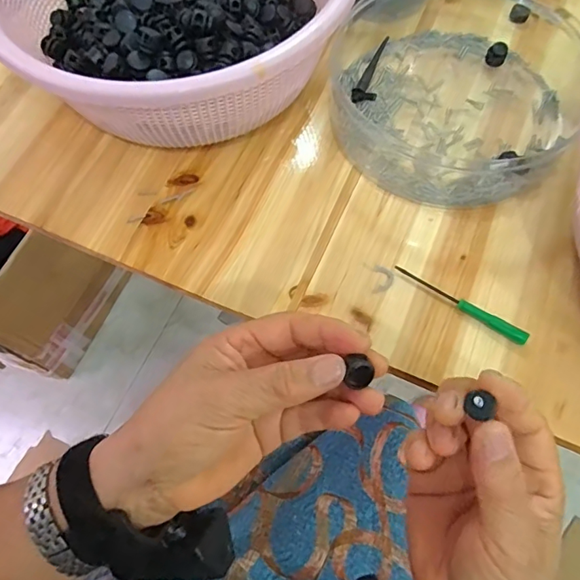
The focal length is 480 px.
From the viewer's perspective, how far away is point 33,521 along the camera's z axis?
23.8 centimetres

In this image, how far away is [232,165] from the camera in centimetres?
39.5

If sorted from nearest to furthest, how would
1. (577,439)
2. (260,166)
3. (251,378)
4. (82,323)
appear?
1. (251,378)
2. (577,439)
3. (260,166)
4. (82,323)

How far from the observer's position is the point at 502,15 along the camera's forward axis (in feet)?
1.51

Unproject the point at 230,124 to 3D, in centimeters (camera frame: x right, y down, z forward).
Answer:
(-4.4, -12.4, 35.9)

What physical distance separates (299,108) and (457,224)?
16.9cm

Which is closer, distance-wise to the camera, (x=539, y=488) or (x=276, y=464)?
(x=539, y=488)

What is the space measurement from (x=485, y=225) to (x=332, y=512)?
323 mm

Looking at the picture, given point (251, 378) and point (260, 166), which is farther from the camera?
point (260, 166)

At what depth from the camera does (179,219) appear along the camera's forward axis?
0.38 metres

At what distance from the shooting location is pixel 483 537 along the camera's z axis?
0.22 meters

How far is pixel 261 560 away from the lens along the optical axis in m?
0.42

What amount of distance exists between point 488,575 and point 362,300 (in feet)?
0.59

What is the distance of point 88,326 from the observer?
3.691 ft

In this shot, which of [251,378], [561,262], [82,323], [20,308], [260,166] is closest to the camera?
[251,378]

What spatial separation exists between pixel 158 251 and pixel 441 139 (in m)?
0.24

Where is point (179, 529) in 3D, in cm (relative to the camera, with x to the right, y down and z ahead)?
(-6.1, 13.3, 26.7)

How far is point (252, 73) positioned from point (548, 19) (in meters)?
0.33

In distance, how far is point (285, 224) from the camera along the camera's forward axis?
0.37 meters

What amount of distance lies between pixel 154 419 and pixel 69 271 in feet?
2.53

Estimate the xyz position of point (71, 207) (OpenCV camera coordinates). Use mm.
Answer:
(-174, -66, 384)

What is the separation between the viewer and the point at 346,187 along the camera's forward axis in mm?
382

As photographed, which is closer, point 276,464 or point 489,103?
point 489,103
